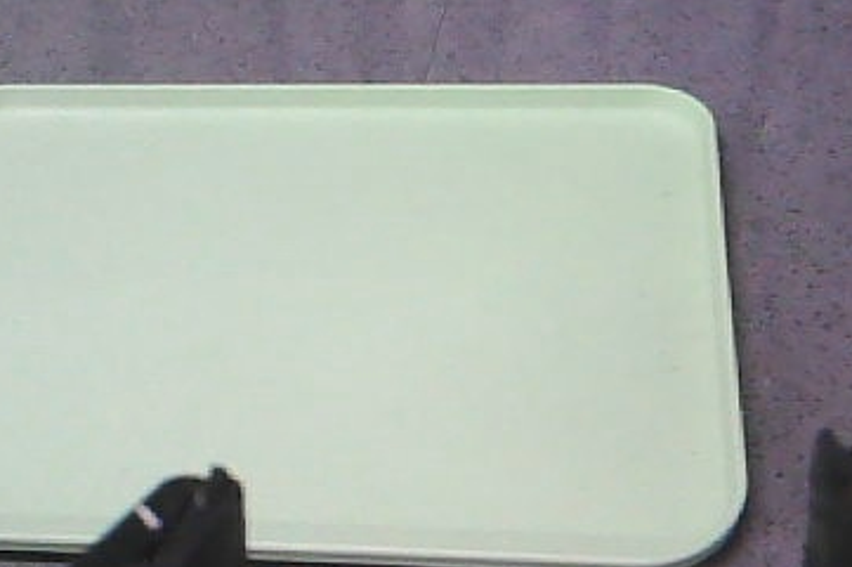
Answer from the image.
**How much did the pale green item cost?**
Can't tell from the photo

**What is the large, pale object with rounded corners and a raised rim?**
A light-green tray

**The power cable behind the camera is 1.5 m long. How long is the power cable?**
1.5 m

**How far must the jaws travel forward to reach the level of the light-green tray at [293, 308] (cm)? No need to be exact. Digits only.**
31

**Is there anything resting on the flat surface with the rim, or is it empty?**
The part of it in view is empty.

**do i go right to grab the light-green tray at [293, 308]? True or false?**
False.

